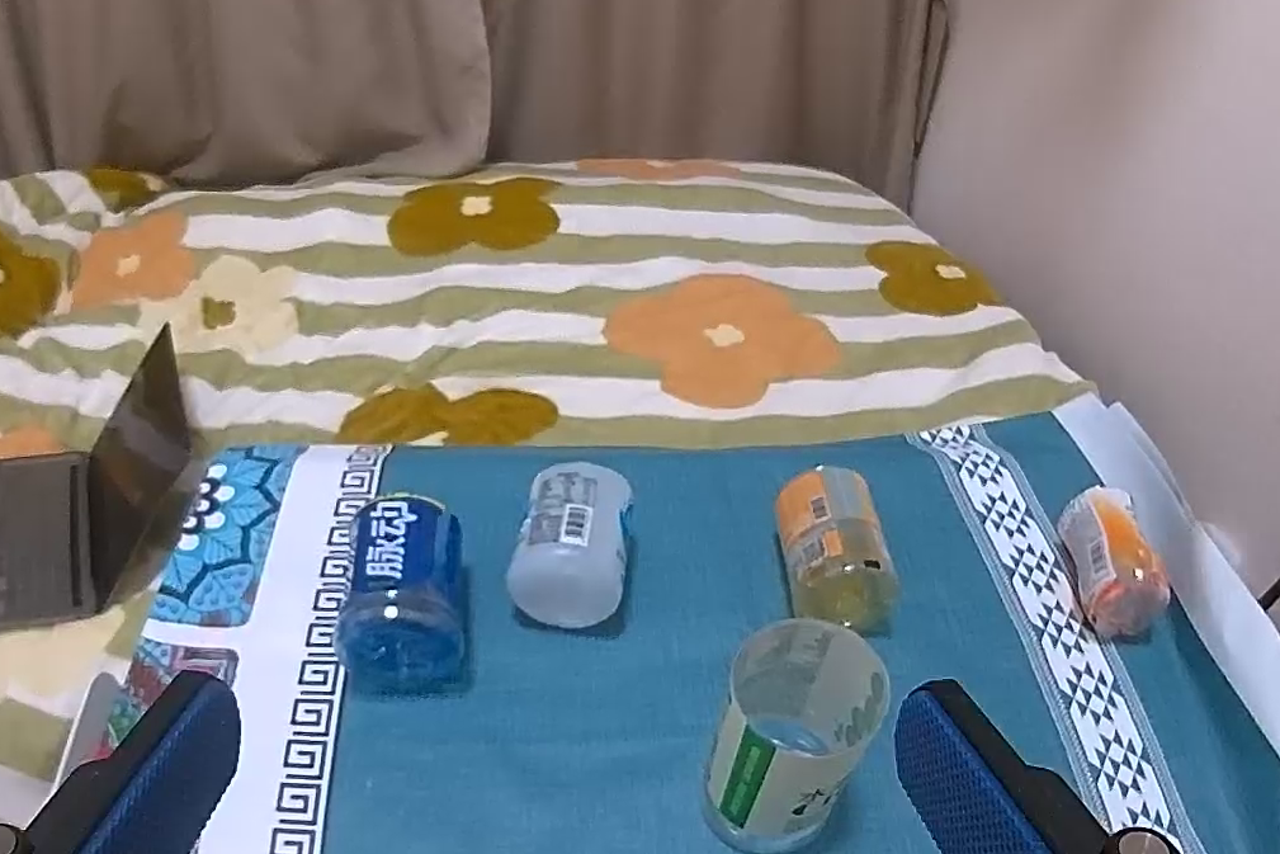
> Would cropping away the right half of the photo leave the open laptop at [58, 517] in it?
yes
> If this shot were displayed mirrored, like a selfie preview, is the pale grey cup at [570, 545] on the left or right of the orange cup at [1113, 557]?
right
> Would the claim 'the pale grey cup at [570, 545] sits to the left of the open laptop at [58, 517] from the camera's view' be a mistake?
yes
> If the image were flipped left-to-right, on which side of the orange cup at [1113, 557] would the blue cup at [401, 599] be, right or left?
right
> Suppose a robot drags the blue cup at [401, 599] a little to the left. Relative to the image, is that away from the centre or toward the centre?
away from the centre
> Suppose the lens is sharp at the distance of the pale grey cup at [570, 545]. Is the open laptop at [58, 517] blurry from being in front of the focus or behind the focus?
behind the focus
